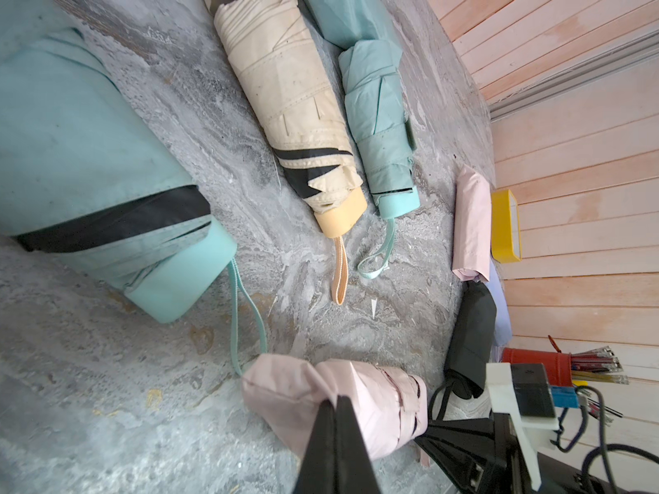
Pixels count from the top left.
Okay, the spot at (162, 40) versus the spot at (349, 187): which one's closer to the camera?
The spot at (162, 40) is nearer.

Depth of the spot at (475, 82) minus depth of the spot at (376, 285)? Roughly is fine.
The spot at (475, 82) is farther by 410 millimetres.

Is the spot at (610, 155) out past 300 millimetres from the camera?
yep

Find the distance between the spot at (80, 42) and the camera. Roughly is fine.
I'd say 109 millimetres.

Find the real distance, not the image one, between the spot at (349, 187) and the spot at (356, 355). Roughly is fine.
Around 140 millimetres.

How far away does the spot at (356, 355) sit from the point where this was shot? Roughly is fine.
249 millimetres.

